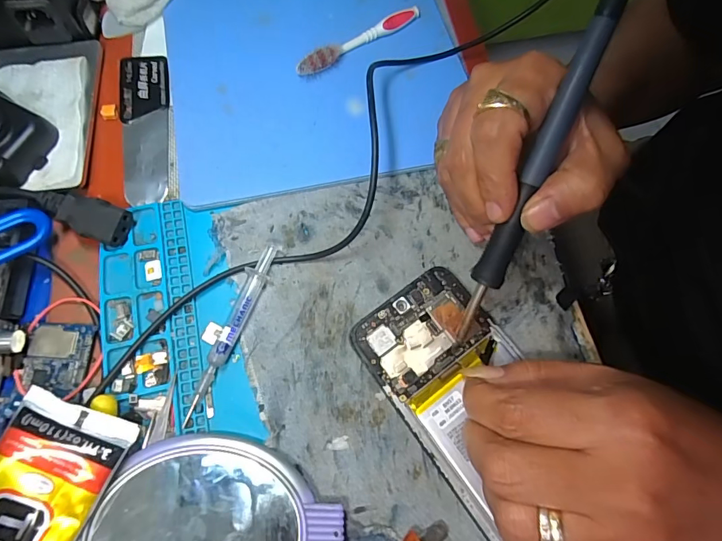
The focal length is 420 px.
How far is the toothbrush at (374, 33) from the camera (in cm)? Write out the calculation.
Edges: (296, 72), (417, 7)
Real size across the view ~ 10.1 cm
Apparent size = sqrt((417 - 296)**2 + (72 - 7)**2) = 137 px
Depth = focal length * real size / apparent size = 420 * 10.1 / 137 = 31.0 cm
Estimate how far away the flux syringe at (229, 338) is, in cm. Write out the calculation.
Edges: (275, 247), (182, 427)
Real size across the view ~ 11.5 cm
Apparent size = sqrt((275 - 182)**2 + (427 - 247)**2) = 203 px
Depth = focal length * real size / apparent size = 420 * 11.5 / 203 = 23.8 cm
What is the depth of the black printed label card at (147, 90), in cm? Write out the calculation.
Edges: (130, 57), (129, 123)
Real size across the view ~ 4.7 cm
Apparent size = sqrt((130 - 129)**2 + (123 - 57)**2) = 66 px
Depth = focal length * real size / apparent size = 420 * 4.7 / 66 = 29.9 cm
